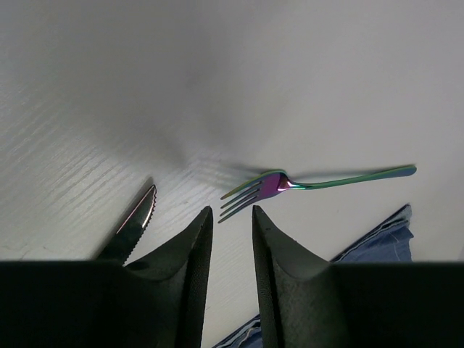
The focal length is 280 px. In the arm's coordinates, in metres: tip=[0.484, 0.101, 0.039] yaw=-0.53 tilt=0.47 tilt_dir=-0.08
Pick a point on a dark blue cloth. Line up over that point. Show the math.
Dark blue cloth: pixel (386, 244)
Where the gripper would land: (213, 182)
Error right in the image ~ 0.203 m
Error up in the image ~ -0.164 m
Image right, in the arm's axes = (cos(yaw), sin(yaw)) = (cos(-0.53), sin(-0.53)) = (0.863, -0.506)
Image up, in the arm's axes = (-sin(yaw), cos(yaw)) = (0.506, 0.863)
Move = error right * image right + error up * image up = 0.203 * (0.863, -0.506) + (-0.164) * (0.506, 0.863) = (0.092, -0.244) m
Target = tip + move = (0.484, 0.101) + (0.092, -0.244) = (0.576, -0.143) m
Length of the move = sqrt(0.092**2 + (-0.244)**2) = 0.261 m
Already lined up (within 0.02 m)? 0.261 >= 0.02, so no
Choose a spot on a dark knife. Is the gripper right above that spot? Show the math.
Dark knife: pixel (117, 251)
Where the gripper would land: (213, 182)
Error right in the image ~ -0.063 m
Error up in the image ~ -0.030 m
Image right, in the arm's axes = (cos(yaw), sin(yaw)) = (cos(-0.53), sin(-0.53)) = (0.863, -0.506)
Image up, in the arm's axes = (-sin(yaw), cos(yaw)) = (0.506, 0.863)
Move = error right * image right + error up * image up = -0.063 * (0.863, -0.506) + (-0.030) * (0.506, 0.863) = (-0.070, 0.006) m
Target = tip + move = (0.484, 0.101) + (-0.070, 0.006) = (0.414, 0.107) m
Length of the move = sqrt((-0.070)**2 + 0.006**2) = 0.070 m
Lined up (within 0.02 m)? 0.070 >= 0.02, so no
